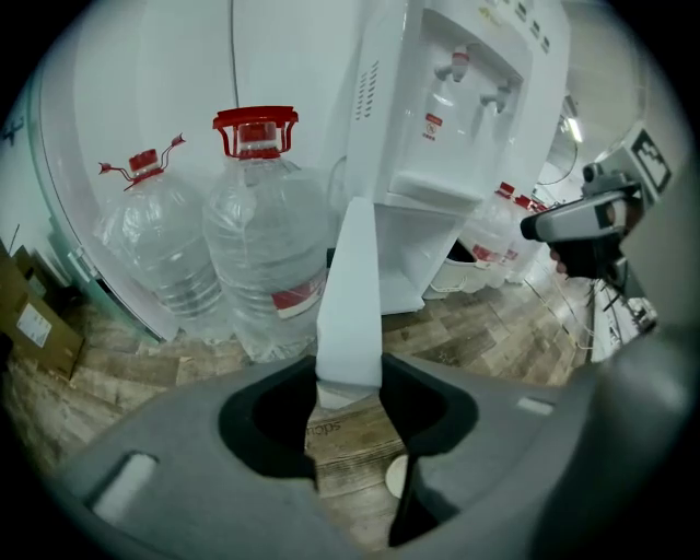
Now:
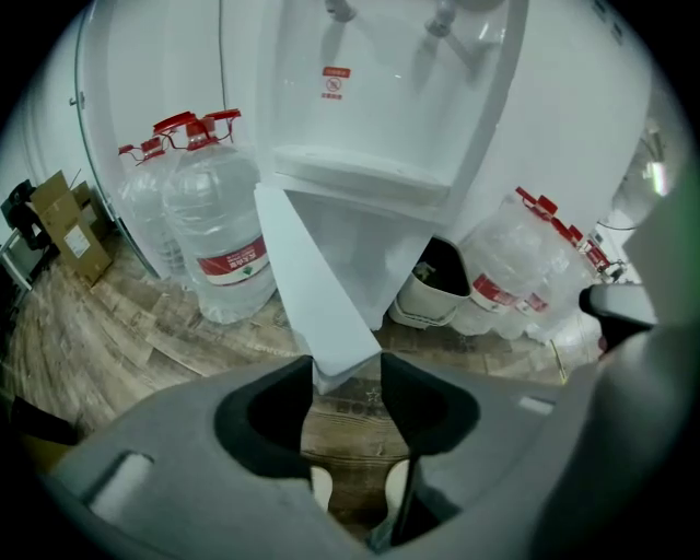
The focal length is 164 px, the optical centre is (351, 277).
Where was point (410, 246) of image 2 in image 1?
[451, 239]
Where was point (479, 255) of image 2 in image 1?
[471, 231]
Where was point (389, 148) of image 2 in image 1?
[454, 176]
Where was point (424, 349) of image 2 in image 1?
[454, 311]
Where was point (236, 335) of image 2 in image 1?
hidden
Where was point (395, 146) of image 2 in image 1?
[456, 175]
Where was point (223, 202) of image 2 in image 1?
[313, 222]
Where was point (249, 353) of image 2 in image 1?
hidden
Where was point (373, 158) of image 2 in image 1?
[446, 183]
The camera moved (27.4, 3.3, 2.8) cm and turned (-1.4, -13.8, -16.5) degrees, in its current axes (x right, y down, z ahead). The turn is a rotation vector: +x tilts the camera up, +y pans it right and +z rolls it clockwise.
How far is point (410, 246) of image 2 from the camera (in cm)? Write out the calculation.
Same point in image 1: (451, 239)
Lens distortion: too large to triangulate
Estimated depth ≈ 30.3 cm
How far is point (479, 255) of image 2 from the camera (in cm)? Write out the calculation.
Same point in image 1: (471, 231)
Lens distortion: too large to triangulate
Estimated depth ≈ 40.9 cm
